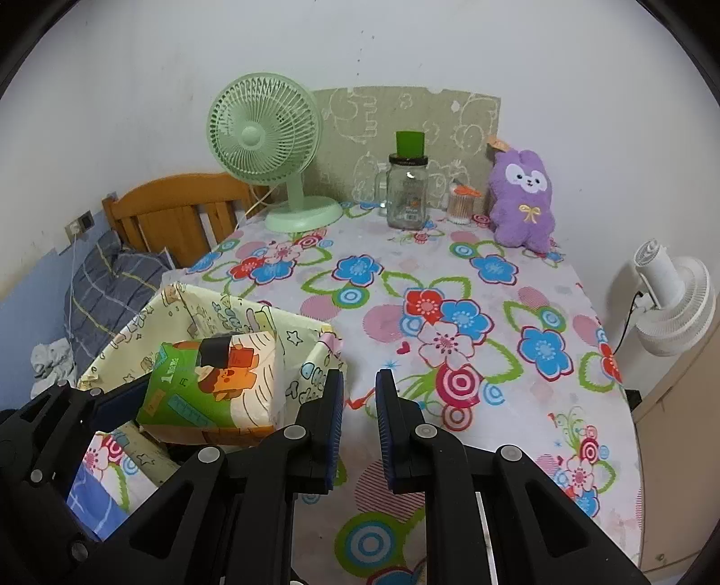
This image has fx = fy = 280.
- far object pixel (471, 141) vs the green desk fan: pixel (471, 141)
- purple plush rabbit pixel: (524, 198)
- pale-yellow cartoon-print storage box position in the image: (252, 315)
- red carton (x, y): no red carton visible
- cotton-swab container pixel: (463, 205)
